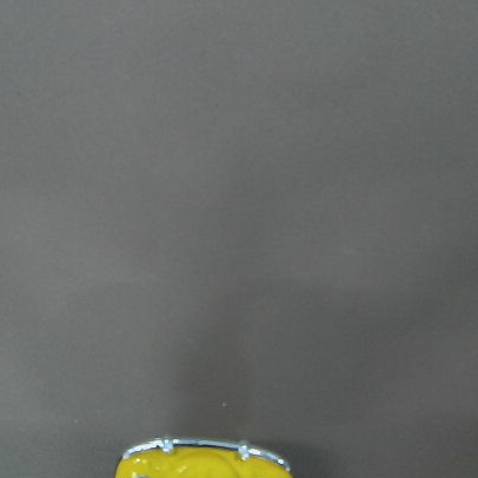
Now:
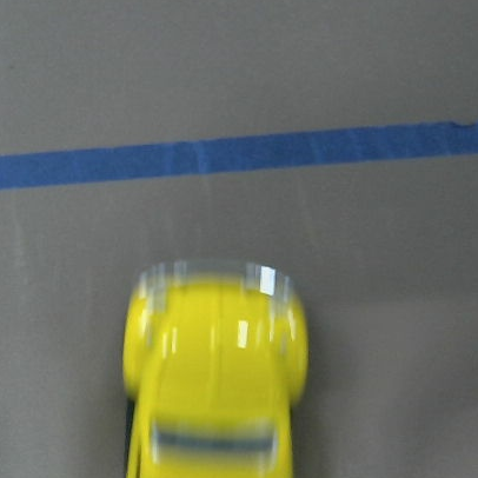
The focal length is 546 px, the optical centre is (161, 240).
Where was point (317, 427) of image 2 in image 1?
out of view
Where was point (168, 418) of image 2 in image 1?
out of view
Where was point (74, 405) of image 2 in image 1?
out of view
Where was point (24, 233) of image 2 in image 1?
out of view
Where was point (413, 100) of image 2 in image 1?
out of view
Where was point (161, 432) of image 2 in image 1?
out of view
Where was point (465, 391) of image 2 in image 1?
out of view
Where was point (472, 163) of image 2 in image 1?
out of view
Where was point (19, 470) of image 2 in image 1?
out of view
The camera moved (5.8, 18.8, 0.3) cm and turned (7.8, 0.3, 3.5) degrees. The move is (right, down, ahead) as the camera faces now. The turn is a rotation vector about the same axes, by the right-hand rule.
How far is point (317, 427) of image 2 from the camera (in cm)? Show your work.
Same point in image 1: out of view, so can't triangulate
Depth: about 16.3 cm
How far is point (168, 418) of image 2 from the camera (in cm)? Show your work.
Same point in image 1: out of view, so can't triangulate
Depth: about 12.8 cm
